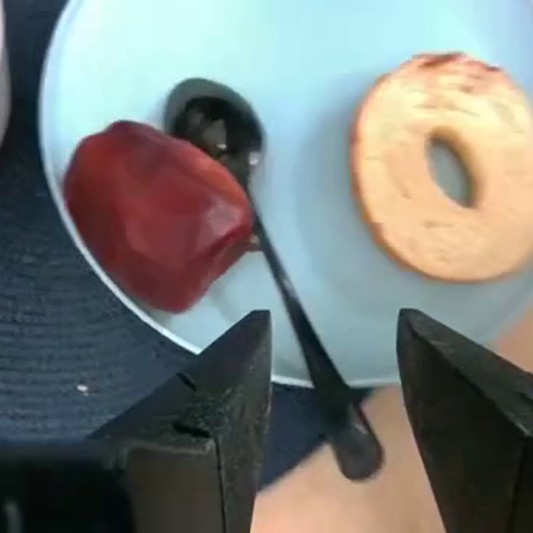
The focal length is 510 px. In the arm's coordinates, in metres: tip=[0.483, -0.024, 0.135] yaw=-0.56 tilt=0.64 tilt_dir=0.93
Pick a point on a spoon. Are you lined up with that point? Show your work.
Spoon: pixel (212, 120)
Going straight down, the gripper lands at: (304, 367)
Error right in the image: about -0.043 m
Error up in the image: about 0.104 m
Image right, in the arm's axes = (cos(yaw), sin(yaw)) = (cos(-0.56), sin(-0.56)) = (0.847, -0.531)
Image up, in the arm's axes = (-sin(yaw), cos(yaw)) = (0.531, 0.847)
Move = error right * image right + error up * image up = -0.043 * (0.847, -0.531) + 0.104 * (0.531, 0.847) = (0.019, 0.111) m
Target = tip + move = (0.483, -0.024) + (0.019, 0.111) = (0.502, 0.087) m
Length of the move = sqrt(0.019^2 + 0.111^2) = 0.113 m
Lined up (within 0.02 m)? 0.113 >= 0.02, so no
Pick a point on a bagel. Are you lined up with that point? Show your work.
Bagel: pixel (449, 100)
Going straight down, the gripper lands at: (304, 367)
Error right in the image: about 0.068 m
Error up in the image: about 0.124 m
Image right, in the arm's axes = (cos(yaw), sin(yaw)) = (cos(-0.56), sin(-0.56)) = (0.847, -0.531)
Image up, in the arm's axes = (-sin(yaw), cos(yaw)) = (0.531, 0.847)
Move = error right * image right + error up * image up = 0.068 * (0.847, -0.531) + 0.124 * (0.531, 0.847) = (0.123, 0.069) m
Target = tip + move = (0.483, -0.024) + (0.123, 0.069) = (0.606, 0.045) m
Length of the move = sqrt(0.123^2 + 0.069^2) = 0.141 m
Lined up (within 0.02 m)? 0.141 >= 0.02, so no
